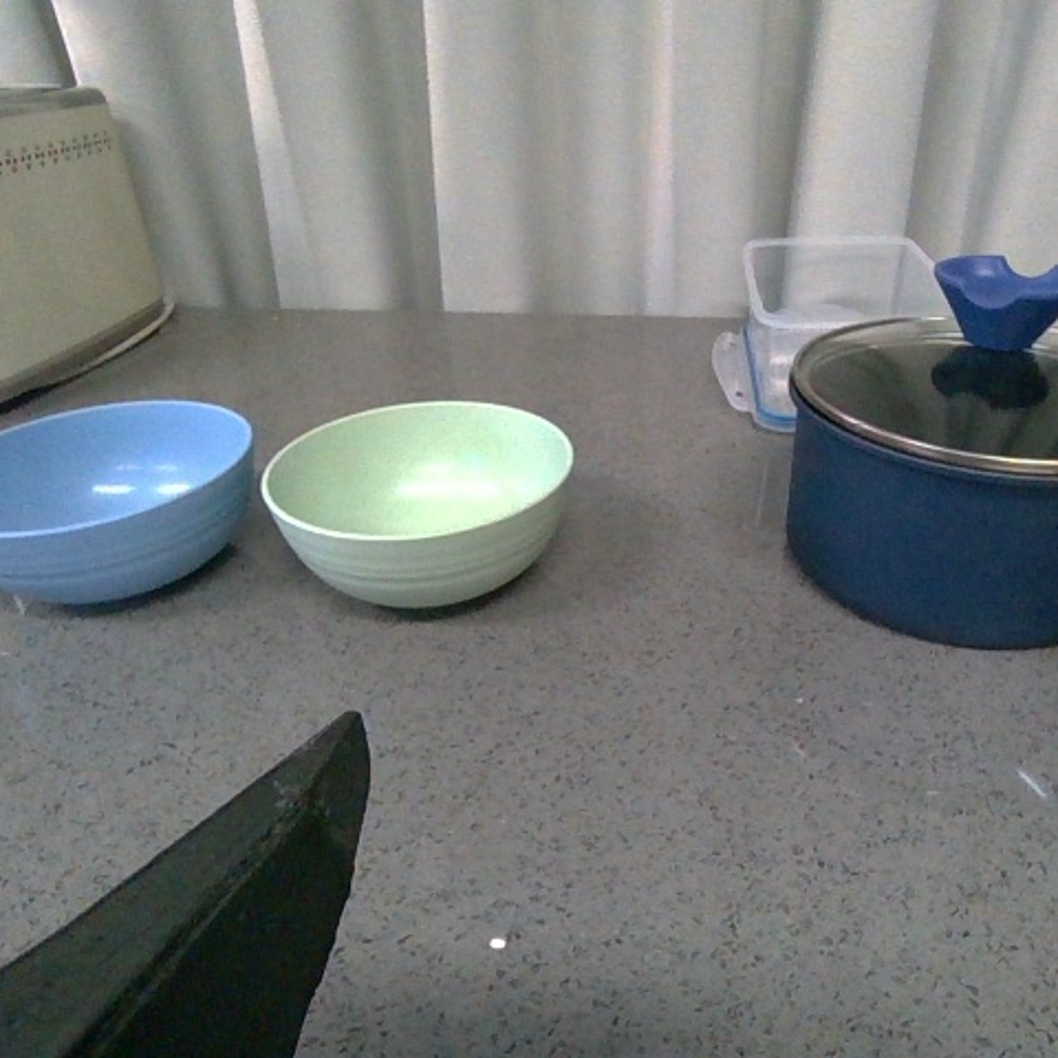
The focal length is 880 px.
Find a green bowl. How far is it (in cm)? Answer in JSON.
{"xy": [411, 505], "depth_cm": 44.8}
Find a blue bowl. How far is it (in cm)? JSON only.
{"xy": [102, 497], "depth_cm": 45.0}
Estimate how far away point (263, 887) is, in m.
0.08
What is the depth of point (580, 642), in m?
0.37
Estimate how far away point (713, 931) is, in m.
0.25
